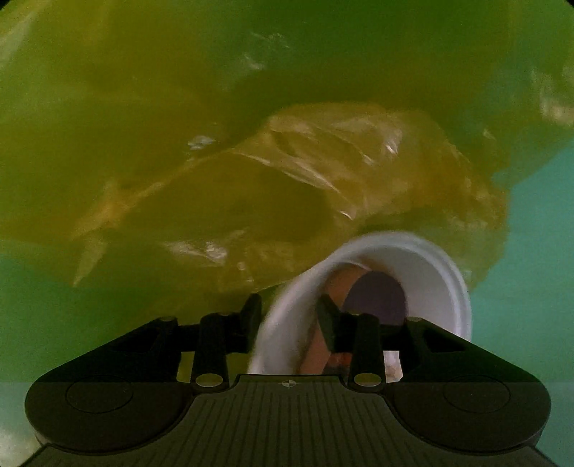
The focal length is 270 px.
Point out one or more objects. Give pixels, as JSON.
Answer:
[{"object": "white disposable bowl", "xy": [423, 258]}]

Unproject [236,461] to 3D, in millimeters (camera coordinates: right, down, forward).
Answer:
(-10, 43, 37)

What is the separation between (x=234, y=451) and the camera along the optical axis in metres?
0.040

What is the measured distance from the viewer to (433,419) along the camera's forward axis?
0.041 metres

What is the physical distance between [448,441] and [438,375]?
0.019 metres

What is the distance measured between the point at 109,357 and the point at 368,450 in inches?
2.81

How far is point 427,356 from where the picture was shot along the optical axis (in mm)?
60

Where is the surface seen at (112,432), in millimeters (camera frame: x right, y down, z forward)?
(-38, 42, 36)

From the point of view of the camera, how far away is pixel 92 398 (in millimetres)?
44

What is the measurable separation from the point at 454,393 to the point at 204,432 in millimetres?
57

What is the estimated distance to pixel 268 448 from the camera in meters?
0.041

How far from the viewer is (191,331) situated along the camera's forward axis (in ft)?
0.285

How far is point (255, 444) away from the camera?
4.2cm

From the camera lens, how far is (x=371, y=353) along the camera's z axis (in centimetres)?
6.9
